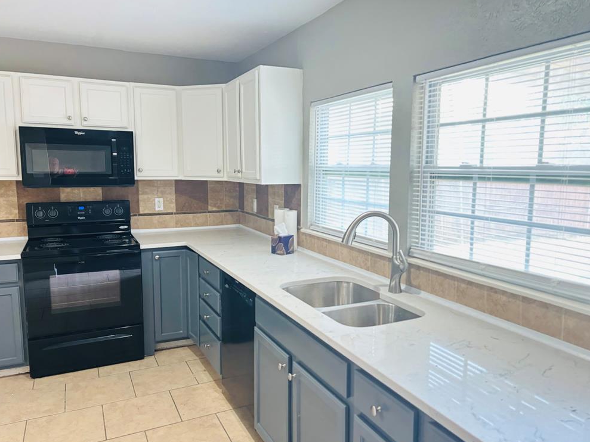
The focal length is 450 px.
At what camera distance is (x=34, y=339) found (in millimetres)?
3069

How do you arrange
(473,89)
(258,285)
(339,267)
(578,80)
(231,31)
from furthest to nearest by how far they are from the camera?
(231,31), (339,267), (258,285), (473,89), (578,80)

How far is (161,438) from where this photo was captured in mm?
2442

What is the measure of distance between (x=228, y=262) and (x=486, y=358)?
1692 millimetres

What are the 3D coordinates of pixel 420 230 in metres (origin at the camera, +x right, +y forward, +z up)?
(0.60, 2.12, -0.05)

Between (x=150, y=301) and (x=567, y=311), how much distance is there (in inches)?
111

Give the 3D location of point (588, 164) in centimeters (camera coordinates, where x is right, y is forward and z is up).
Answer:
(93, 141, 18)

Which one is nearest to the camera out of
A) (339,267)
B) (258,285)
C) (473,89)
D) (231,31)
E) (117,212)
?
(473,89)

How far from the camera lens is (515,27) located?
1585mm

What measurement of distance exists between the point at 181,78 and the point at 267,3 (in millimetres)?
1597

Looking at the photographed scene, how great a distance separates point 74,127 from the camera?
335 cm

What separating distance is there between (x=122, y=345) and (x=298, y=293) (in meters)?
1.73

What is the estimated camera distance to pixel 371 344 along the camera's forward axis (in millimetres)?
1535

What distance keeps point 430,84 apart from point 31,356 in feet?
10.1

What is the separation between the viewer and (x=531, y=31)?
154 cm

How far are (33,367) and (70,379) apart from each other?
265 millimetres

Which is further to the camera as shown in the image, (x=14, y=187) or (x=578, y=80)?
(x=14, y=187)

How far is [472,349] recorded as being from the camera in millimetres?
1500

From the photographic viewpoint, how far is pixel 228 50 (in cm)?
368

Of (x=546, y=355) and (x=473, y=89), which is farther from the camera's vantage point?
(x=473, y=89)

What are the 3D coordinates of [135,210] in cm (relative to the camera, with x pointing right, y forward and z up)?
(-137, 385, 9)

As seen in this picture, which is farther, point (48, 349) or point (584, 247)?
point (48, 349)

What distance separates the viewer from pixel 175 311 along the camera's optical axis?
11.5 feet
